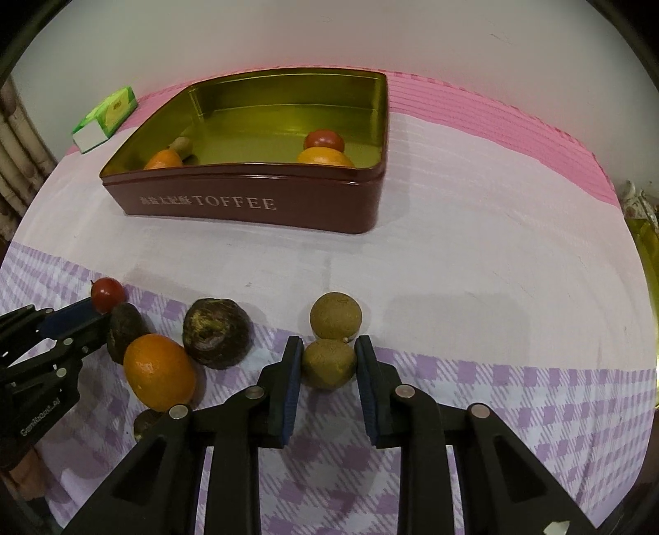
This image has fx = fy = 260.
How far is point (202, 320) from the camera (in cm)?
11.1
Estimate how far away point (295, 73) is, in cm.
20.3
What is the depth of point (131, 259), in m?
0.16
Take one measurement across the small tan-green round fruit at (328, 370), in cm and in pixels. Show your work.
True size ≈ 2.3 cm
Edge pixels: (327, 390), (330, 339)
Apparent size = √((330 − 327)² + (390 − 339)²) = 51 px
